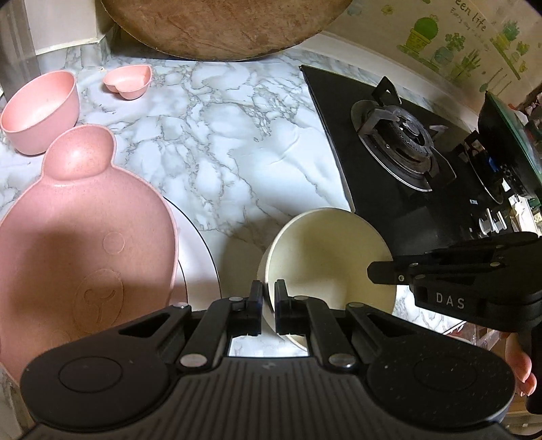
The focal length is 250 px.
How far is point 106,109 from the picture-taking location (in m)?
0.260

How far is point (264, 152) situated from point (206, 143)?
0.071m

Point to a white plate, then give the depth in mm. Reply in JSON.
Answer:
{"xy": [200, 257], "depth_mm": 191}

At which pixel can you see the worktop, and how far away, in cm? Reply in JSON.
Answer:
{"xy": [237, 135], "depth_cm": 29.8}

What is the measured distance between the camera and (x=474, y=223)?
38.6 cm

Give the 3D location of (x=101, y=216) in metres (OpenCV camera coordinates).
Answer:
(-0.141, -0.008, 0.181)

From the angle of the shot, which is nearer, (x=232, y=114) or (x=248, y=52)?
(x=232, y=114)

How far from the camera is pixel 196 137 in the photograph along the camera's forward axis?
279mm

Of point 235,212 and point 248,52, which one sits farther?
point 248,52

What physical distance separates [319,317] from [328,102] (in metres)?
0.390

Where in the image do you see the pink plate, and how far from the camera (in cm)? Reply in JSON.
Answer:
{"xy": [84, 237], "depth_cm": 17.2}

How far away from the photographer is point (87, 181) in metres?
0.175

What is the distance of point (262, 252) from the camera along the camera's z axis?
24.4cm

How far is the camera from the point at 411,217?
1.060 feet

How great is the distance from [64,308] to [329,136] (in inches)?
14.77

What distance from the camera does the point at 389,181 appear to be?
0.338 meters

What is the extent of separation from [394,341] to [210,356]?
0.053 meters

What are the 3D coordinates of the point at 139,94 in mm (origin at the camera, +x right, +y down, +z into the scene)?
(-173, -174, 274)

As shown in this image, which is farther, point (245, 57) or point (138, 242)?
point (245, 57)

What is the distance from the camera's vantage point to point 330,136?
0.343 metres
